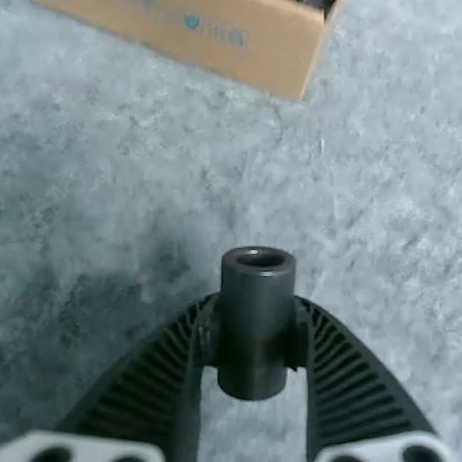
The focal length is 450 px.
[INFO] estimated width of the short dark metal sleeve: 0.02 meters
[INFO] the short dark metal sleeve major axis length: 0.04 meters
